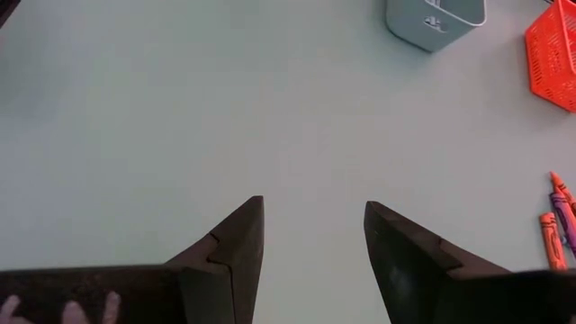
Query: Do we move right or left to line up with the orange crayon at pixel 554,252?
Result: right
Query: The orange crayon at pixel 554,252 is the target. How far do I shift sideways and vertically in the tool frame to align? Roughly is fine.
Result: right 28 cm / down 15 cm
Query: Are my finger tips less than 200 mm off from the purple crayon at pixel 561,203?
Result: no
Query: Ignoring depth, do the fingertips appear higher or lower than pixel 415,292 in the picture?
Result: higher
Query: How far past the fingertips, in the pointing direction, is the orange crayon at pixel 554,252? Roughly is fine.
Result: approximately 17 cm
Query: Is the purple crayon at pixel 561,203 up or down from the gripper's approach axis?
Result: down
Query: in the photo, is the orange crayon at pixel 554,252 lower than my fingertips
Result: yes
